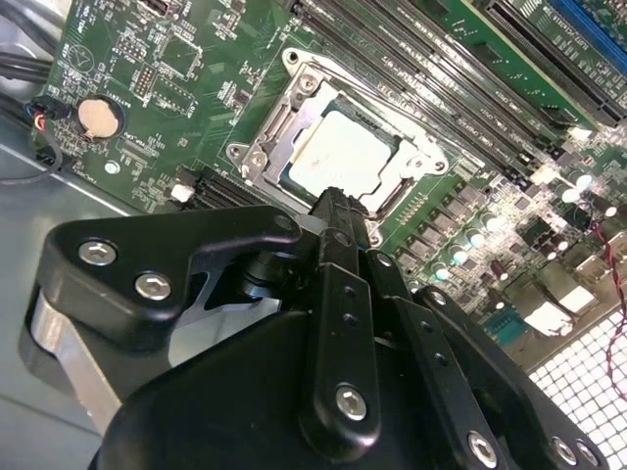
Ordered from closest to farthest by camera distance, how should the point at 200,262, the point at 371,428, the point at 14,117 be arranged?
the point at 371,428, the point at 200,262, the point at 14,117

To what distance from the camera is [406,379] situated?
0.082m

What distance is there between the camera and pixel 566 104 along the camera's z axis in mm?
162

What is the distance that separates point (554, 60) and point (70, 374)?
0.212 meters

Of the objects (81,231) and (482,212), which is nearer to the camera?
(81,231)

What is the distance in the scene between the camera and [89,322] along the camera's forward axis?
2.70 inches

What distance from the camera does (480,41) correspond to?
161 millimetres

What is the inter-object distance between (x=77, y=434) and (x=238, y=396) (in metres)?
0.099

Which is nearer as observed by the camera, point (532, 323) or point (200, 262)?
point (200, 262)

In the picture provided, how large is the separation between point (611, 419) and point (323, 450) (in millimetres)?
193

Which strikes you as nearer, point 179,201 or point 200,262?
point 200,262

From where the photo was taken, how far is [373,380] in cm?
7.0

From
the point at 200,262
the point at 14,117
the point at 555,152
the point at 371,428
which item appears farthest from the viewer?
the point at 14,117

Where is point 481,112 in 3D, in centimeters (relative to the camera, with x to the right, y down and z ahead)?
(8.5, -6.0, 19.3)

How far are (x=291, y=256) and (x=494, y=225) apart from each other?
0.492 feet

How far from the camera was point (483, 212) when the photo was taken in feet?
0.721

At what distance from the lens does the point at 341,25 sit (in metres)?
0.175

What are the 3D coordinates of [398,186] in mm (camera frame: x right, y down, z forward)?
(46, -25, 208)

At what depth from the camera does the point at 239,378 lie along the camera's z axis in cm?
6.6

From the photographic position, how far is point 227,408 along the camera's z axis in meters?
0.060

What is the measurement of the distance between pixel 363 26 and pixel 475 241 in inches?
5.04

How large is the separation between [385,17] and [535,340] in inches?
7.98

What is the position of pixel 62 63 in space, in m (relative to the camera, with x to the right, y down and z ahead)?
(-0.122, -0.083, 0.188)
